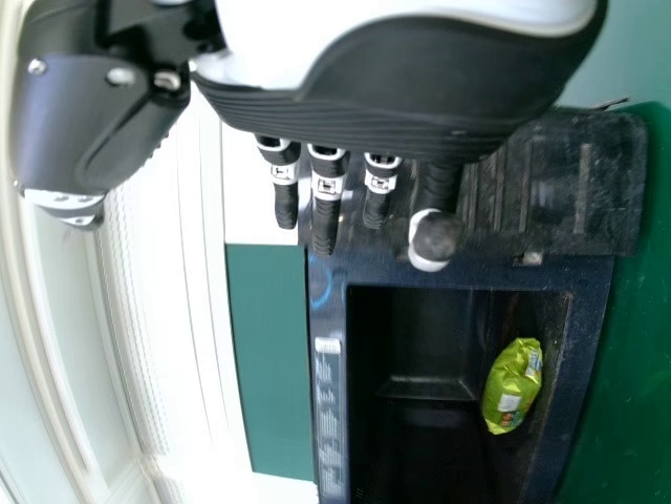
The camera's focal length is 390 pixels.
(1) Could you estimate how far the packet is from the camera?
Solution: 33 cm.
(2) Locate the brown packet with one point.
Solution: Can't see any brown packet.
